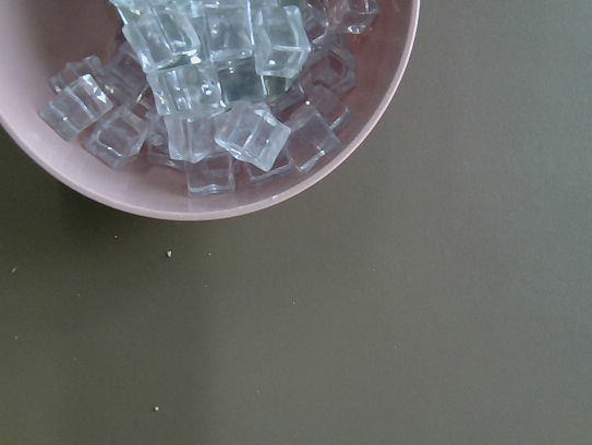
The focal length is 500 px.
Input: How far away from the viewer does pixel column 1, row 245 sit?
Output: 31.5 cm
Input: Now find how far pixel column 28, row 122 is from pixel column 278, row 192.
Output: 12.0 cm
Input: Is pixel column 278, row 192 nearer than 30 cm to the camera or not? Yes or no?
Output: yes
